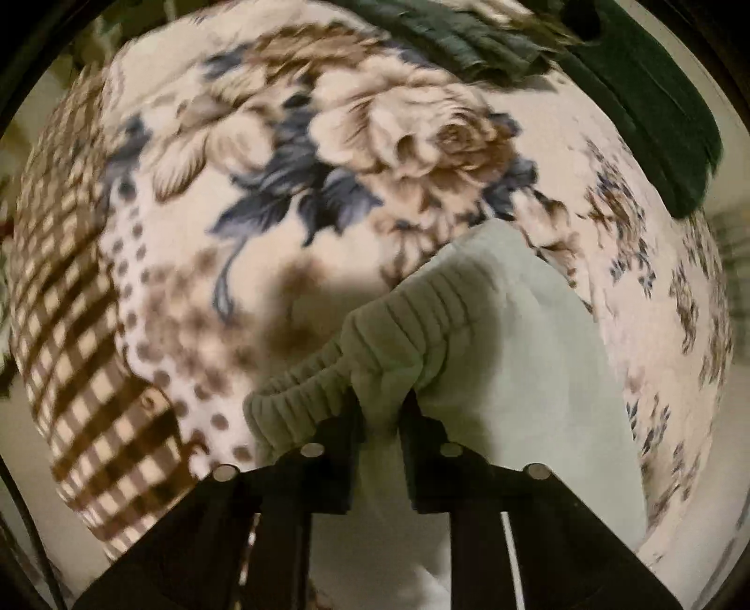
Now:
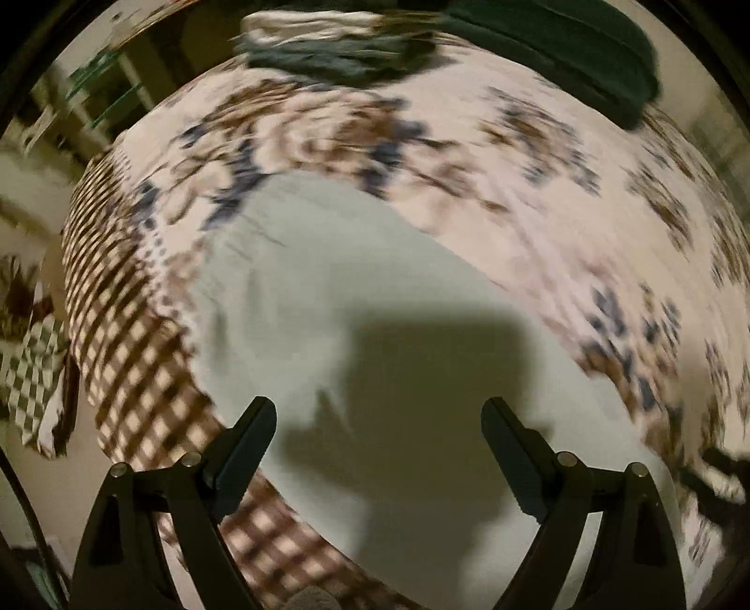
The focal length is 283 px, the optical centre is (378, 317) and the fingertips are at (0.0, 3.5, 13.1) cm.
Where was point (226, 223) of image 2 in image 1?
[258, 235]
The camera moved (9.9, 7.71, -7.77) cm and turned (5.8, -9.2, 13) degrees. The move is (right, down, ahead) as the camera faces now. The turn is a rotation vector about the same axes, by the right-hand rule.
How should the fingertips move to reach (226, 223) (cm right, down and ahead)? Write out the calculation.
Match in image 1: (258, 235)
Lens distortion: too large to triangulate
Depth by eye ~ 24.7 cm
Right of the camera ~ -15.6 cm
Down from the camera ~ -9.6 cm
From the fingertips = (right, down, depth) - fingertips = (-15.6, -9.6, 24.7) - (0.0, 3.5, 13.1) = (-15.6, -13.1, 11.6) cm
If I closed now, would that point be between the fingertips? no
